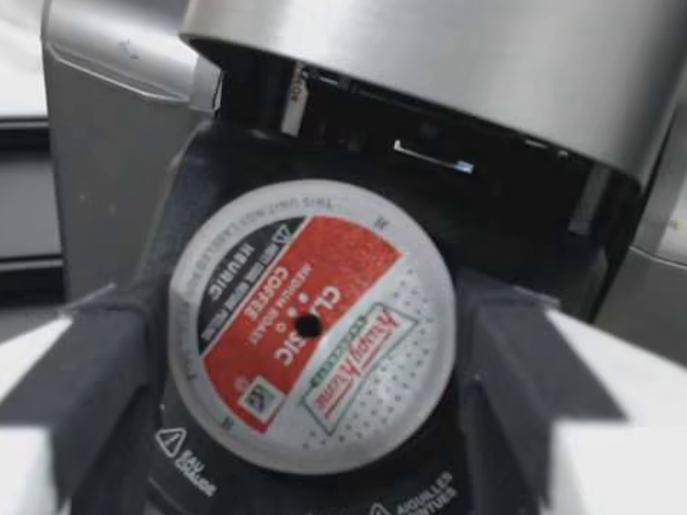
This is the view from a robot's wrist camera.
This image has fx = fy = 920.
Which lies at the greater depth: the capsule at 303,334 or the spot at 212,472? the spot at 212,472
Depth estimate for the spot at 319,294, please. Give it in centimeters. roughly 12.0 centimeters
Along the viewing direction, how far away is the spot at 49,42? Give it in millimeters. roughly 254 millimeters
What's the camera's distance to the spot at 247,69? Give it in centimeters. roughly 20.6 centimeters
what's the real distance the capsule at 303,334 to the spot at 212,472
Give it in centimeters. roughly 7.0 centimeters
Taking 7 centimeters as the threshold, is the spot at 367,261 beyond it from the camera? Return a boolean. true
